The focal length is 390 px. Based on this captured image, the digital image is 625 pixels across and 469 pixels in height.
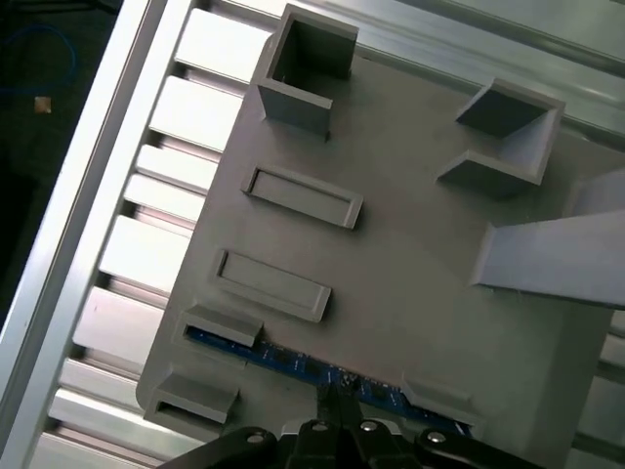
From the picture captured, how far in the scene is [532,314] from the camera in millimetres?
197

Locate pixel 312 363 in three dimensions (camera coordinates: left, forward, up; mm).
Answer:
(-1, 184, -59)

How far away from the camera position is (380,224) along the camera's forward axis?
196 millimetres

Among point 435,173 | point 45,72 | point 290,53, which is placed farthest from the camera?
point 45,72

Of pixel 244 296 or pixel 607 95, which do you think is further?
pixel 607 95

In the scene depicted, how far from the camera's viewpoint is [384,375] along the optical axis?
0.634 feet

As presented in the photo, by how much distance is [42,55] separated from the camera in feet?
3.208

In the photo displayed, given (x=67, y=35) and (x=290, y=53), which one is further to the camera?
(x=67, y=35)

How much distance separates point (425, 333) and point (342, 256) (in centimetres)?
5.7

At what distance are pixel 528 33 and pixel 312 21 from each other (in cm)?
12.7

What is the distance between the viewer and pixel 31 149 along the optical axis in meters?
0.969

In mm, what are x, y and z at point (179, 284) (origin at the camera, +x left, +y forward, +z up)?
(66, 194, -23)

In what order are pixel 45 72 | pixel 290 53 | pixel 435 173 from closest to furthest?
pixel 290 53, pixel 435 173, pixel 45 72

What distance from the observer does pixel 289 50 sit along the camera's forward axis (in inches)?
6.80

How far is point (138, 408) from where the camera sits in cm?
19.7

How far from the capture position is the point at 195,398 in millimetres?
173

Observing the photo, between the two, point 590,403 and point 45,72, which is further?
point 45,72

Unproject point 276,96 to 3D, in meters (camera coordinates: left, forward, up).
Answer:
(0.015, 0.165, 0.061)

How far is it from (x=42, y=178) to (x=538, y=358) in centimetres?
113.0

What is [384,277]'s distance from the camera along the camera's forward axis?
195mm

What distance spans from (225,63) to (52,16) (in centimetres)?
110.5

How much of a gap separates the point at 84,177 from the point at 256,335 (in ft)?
0.403

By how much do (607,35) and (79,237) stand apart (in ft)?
0.989
